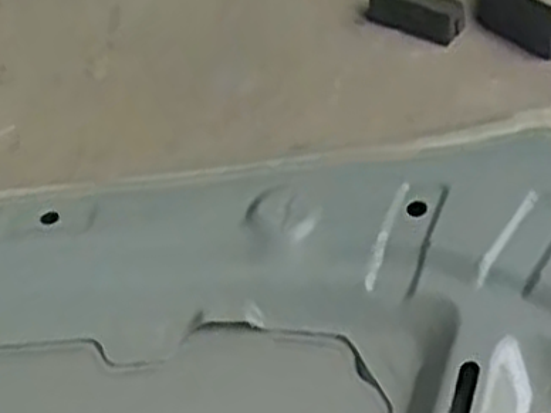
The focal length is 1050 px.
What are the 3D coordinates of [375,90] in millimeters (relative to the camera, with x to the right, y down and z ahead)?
(106, -124, 1132)

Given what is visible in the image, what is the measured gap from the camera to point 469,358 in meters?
0.549

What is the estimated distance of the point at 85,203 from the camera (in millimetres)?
645

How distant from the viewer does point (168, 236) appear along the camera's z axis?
625mm

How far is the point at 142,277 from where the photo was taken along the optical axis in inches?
24.16

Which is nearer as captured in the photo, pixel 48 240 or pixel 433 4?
pixel 48 240

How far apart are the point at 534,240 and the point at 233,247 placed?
16.9 centimetres

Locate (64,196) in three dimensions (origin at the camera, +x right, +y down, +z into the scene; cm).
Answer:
(-13.2, -0.6, 64.9)

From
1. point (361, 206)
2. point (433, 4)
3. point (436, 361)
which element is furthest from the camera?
point (433, 4)

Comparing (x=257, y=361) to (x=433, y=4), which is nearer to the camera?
(x=257, y=361)

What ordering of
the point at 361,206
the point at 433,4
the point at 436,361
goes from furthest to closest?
the point at 433,4, the point at 361,206, the point at 436,361

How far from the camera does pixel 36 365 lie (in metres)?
0.590

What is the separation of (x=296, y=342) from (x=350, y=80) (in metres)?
0.595

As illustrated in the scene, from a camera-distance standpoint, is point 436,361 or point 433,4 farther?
point 433,4

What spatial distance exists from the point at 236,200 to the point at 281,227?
0.034m

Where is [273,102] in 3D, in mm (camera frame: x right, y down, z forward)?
(-3, -109, 1113)

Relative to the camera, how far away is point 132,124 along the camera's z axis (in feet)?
4.284

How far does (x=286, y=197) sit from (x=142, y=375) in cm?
13.5

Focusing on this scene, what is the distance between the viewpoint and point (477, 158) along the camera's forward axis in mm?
627

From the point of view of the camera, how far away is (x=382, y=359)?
568 millimetres

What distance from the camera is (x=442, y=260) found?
584 mm

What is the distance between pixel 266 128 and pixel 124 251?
0.484 meters

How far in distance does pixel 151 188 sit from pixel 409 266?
0.563ft
